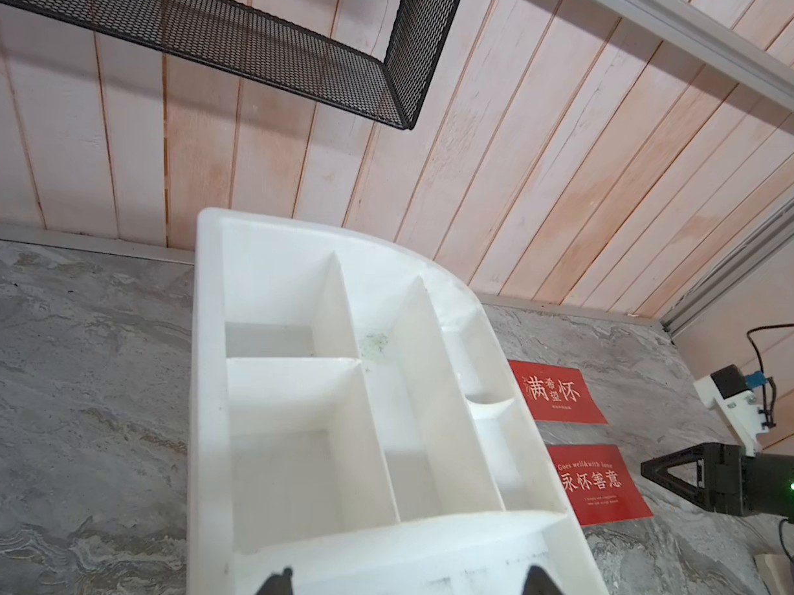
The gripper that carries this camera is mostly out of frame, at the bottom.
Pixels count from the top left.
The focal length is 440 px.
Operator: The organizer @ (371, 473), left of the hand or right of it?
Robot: I'm going with left.
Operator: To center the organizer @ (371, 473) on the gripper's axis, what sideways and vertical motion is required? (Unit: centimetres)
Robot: The gripper should go 1.3 centimetres to the left and 2.7 centimetres down.
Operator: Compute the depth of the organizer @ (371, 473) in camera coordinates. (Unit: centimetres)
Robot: Around 16.3 centimetres.
